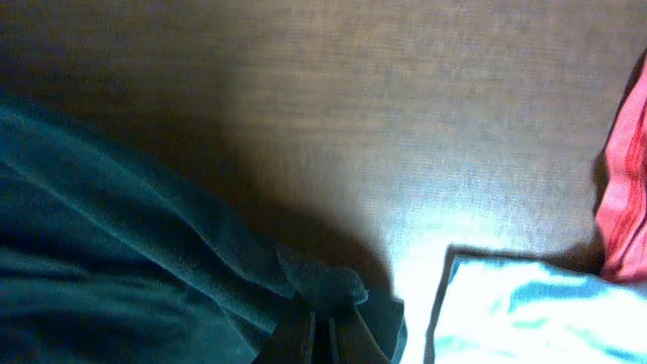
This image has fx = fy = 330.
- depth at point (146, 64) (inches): 6
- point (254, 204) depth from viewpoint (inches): 7
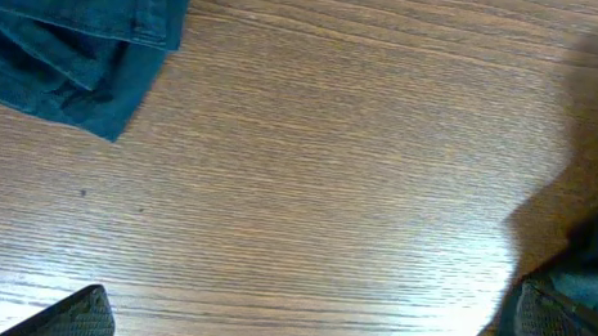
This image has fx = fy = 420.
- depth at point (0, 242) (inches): 9
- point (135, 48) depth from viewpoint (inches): 7
